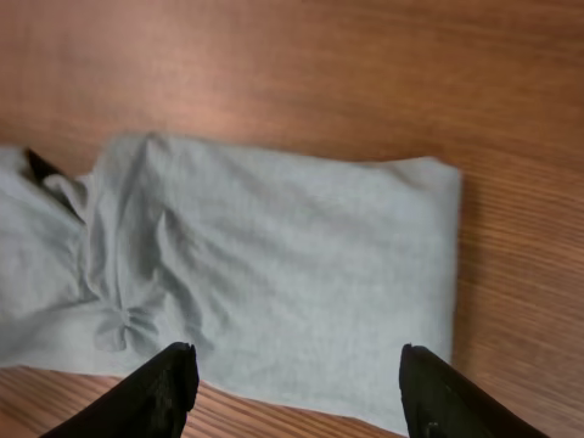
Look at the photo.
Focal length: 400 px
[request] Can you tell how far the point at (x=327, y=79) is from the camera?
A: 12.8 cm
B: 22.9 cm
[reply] B
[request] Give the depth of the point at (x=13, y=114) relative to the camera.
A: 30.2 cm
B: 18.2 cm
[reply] A
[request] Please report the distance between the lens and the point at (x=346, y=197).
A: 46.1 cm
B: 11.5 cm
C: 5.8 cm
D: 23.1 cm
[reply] D
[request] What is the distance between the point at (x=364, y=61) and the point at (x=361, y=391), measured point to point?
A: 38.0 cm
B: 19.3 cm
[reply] B
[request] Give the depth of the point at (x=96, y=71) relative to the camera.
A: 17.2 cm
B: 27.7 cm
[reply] B
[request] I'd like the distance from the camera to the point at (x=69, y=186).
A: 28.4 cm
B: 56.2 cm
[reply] A
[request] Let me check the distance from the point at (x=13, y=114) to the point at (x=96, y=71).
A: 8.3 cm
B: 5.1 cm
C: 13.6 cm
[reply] A
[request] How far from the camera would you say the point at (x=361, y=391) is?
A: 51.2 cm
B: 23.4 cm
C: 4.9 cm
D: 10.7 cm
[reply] B
